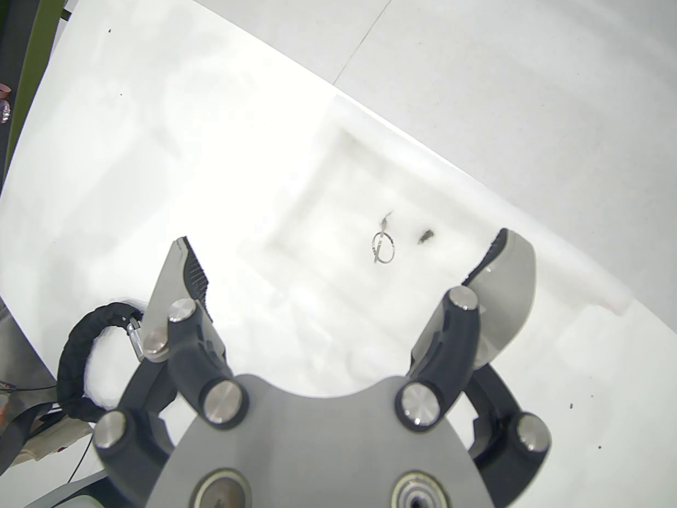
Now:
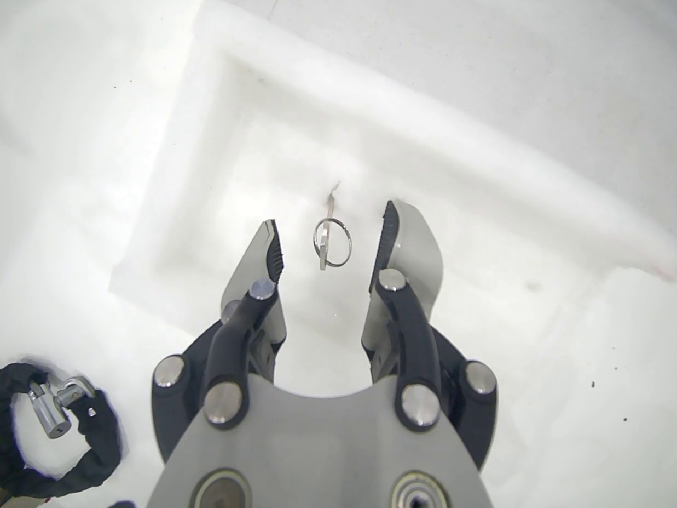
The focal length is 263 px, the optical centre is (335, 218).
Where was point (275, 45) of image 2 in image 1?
[368, 124]
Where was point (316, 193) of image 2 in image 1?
[375, 216]
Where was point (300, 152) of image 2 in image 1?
[369, 188]
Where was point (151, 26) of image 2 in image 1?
[287, 95]
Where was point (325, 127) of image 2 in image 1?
[388, 175]
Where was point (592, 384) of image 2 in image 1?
[570, 406]
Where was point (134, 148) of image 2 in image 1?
[259, 167]
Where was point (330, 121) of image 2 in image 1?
[393, 172]
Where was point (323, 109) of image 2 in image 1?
[389, 164]
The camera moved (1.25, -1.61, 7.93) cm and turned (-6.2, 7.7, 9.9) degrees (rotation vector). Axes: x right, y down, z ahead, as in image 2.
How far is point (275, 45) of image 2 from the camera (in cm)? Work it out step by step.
Match in image 1: (368, 124)
Lens distortion: small
Corrected for the turn = (368, 124) rotated by (6.2, -7.7, -9.9) degrees = (313, 90)
Shift in y = 90 - 45 = 45 px
Pixels from centre = 90 - 218 = -128 px
Depth = (focal length * move down - pixels from centre * move ahead) / shift = (263 * (-1.61) - (-128) * 7.93) / 45 = (-423.43 - (-1015.04)) / 45 = 591.61 / 45 = 13.1 cm
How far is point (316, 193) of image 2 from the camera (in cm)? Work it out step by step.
Match in image 1: (375, 216)
Lens distortion: small
Corrected for the turn = (375, 216) rotated by (6.2, -7.7, -9.9) degrees = (336, 184)
Shift in x = 336 - 316 = 20 px
Pixels from centre = 336 - 335 = 1 px
Depth = (focal length * move right - pixels from centre * move ahead) / shift = (263 * 1.25 - 1 * 7.93) / 20 = (328.75 - 7.93) / 20 = 320.82 / 20 = 16.0 cm
